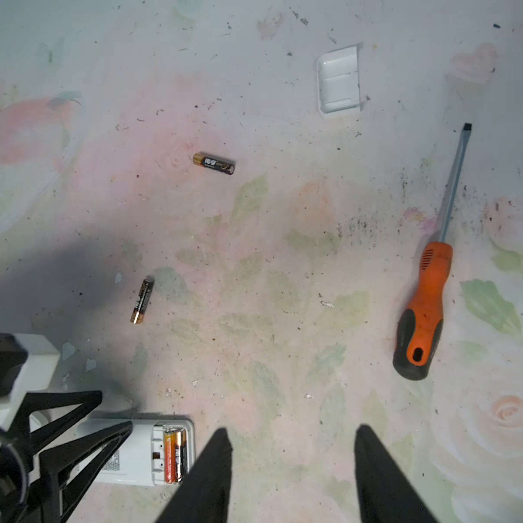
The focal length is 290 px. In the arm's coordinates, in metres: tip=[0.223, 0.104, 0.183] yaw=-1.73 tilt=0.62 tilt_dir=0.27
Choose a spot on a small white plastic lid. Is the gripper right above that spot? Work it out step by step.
Small white plastic lid: pixel (338, 79)
Where the gripper would land: (342, 353)
Offset right in the image ≈ 0.003 m
Offset up in the image ≈ 0.235 m
Image right, in the arm's axes = (cos(yaw), sin(yaw)) = (cos(-1.73), sin(-1.73)) = (-0.159, -0.987)
Image up, in the arm's axes = (-sin(yaw), cos(yaw)) = (0.987, -0.159)
Move = offset right × image right + offset up × image up = 0.003 × (-0.159, -0.987) + 0.235 × (0.987, -0.159) = (0.231, -0.040) m
New position = tip + move = (0.223, 0.104) + (0.231, -0.040) = (0.454, 0.064) m
Distance to move = √(0.231² + (-0.040)²) = 0.234 m
Lined up (within 0.02 m)? 0.234 ≥ 0.02, so no
